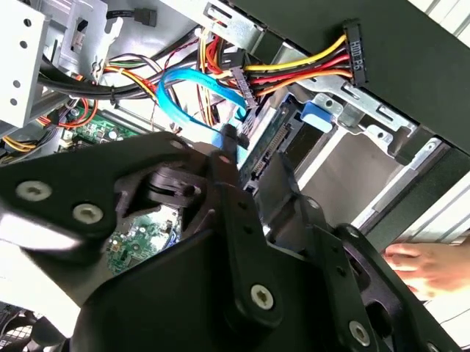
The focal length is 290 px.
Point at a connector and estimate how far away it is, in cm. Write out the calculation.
Location: (351, 27)
Edges: (350, 19), (360, 85)
Span in the image = √((360 - 350)² + (85 - 19)²) = 67 px
True span ≈ 2.5 cm
Depth = focal length · true span / span in the image = 290 · 2.5 / 67 = 10.8 cm
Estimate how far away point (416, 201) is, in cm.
16.3
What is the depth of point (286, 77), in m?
0.128
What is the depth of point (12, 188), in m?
0.061
